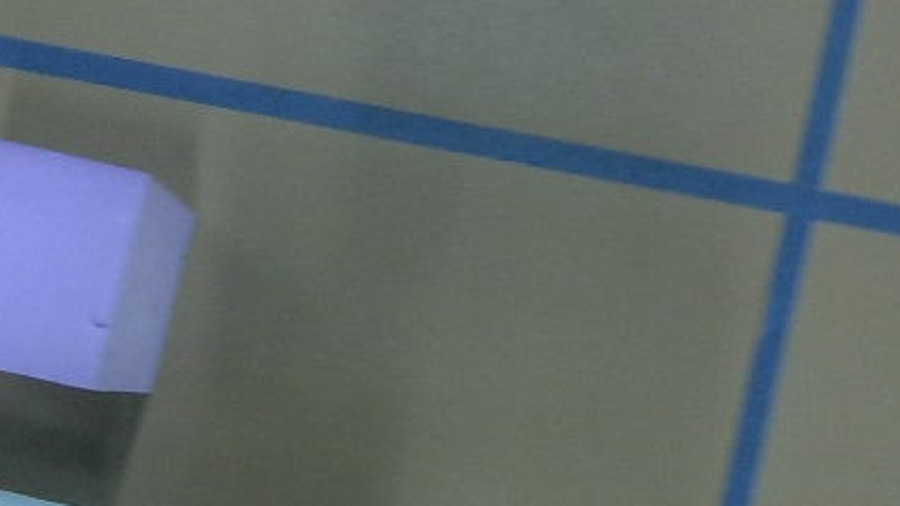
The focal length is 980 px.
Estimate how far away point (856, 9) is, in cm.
32.6
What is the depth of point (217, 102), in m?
0.323
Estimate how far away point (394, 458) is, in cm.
32.0
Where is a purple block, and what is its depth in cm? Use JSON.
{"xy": [39, 259], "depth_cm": 26.0}
